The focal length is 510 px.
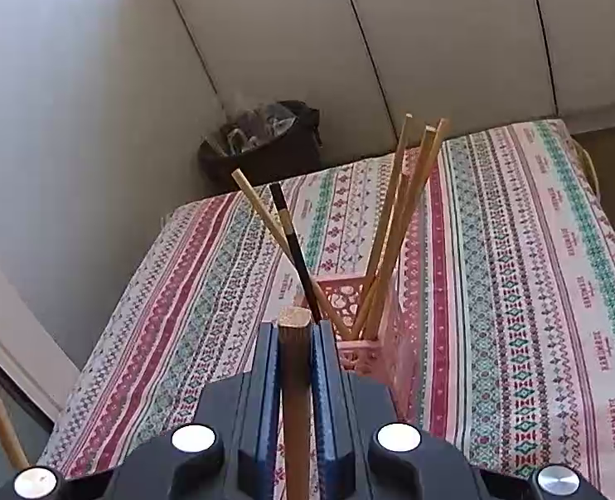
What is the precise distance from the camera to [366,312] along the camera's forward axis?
0.37m

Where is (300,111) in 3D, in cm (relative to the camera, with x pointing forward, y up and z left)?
(108.9, 30.2, 1.5)

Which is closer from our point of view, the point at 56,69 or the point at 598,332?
the point at 598,332

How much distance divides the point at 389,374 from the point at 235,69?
984 mm

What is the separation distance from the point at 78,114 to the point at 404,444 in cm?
82.9

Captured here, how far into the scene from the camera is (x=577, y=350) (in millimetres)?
363

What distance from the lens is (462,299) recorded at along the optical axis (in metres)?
0.46

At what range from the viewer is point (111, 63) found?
2.791 ft

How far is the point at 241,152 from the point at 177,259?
38.6 centimetres

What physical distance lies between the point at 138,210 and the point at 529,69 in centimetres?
87.3

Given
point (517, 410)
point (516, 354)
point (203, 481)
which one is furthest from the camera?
point (516, 354)

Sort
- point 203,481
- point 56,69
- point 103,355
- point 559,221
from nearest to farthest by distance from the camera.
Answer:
point 203,481 → point 559,221 → point 103,355 → point 56,69

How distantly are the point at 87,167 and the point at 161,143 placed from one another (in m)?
0.23

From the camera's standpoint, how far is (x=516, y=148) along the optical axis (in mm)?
607

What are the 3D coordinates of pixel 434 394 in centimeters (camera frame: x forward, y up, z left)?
(39.2, -11.7, -10.2)

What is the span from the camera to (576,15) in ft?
2.96

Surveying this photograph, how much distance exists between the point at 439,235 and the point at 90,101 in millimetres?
618

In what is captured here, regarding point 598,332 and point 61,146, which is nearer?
point 598,332

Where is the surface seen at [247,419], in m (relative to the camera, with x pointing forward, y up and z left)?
(0.082, -0.029, 0.010)

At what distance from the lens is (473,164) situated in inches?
24.17

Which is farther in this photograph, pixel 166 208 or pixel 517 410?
pixel 166 208

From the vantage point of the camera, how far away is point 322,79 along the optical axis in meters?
1.13

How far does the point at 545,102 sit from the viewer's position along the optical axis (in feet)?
3.45
